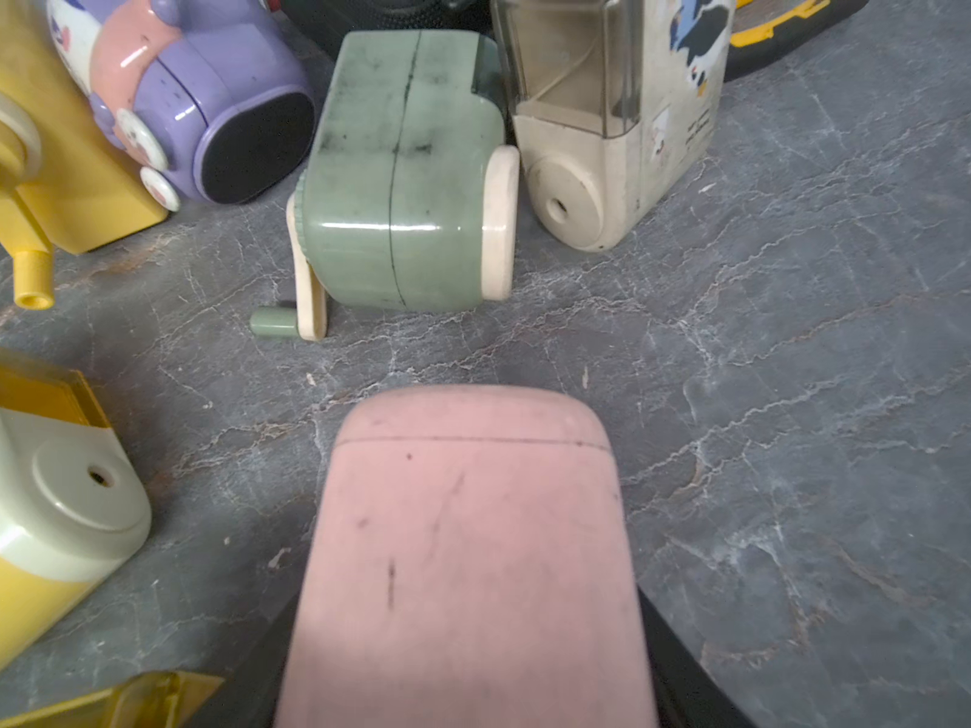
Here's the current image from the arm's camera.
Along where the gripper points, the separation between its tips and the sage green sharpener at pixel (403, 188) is 7 centimeters.
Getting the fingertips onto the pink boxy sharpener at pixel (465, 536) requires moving 0 centimeters left, 3 centimeters up and 2 centimeters back.
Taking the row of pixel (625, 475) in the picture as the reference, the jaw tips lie below it.
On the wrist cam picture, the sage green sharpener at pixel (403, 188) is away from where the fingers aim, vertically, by 8 centimeters up.
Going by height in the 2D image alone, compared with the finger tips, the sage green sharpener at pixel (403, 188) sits higher.
